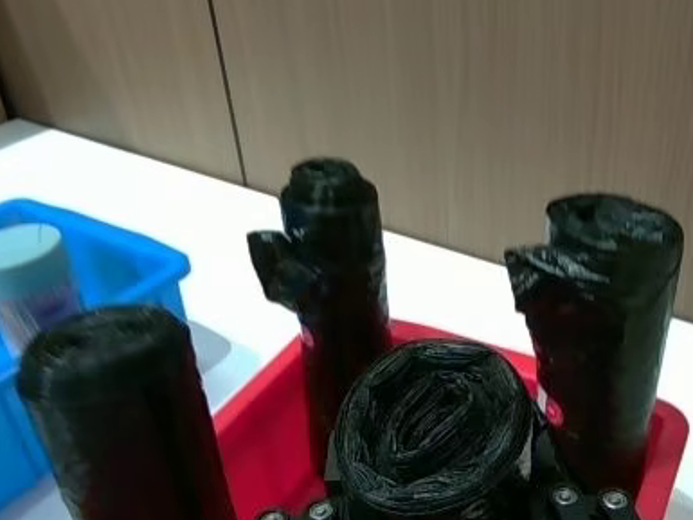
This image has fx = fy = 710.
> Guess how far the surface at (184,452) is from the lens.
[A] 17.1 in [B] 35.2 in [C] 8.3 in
[C] 8.3 in
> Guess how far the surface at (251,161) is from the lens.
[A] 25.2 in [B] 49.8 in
[A] 25.2 in
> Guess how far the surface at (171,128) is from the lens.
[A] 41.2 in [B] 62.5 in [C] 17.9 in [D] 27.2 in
[D] 27.2 in
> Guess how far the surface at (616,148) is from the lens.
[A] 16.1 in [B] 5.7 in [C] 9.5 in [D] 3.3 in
[A] 16.1 in
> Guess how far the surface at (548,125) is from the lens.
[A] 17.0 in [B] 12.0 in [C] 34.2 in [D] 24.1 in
[A] 17.0 in
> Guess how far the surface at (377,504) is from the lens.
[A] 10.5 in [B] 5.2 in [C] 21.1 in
[B] 5.2 in
